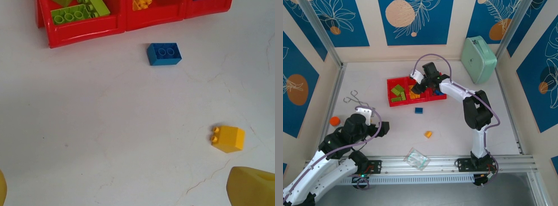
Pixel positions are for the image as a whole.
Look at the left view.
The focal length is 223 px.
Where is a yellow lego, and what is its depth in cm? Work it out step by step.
Pixel: (227, 137)
Endpoints: (224, 152), (229, 125)
Span in pixels = sqrt((229 - 224)^2 + (152 - 125)^2) = 27 px
True span: about 4.2 cm
Distance from the camera = focal length * true span / span in pixels = 223 * 4.2 / 27 = 34.7 cm
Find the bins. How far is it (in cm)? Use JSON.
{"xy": [86, 34], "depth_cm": 30.8}
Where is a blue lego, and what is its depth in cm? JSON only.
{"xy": [163, 53], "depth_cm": 35.3}
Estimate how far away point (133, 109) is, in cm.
32.4
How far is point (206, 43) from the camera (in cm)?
41.8
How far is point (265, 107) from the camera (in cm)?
40.0
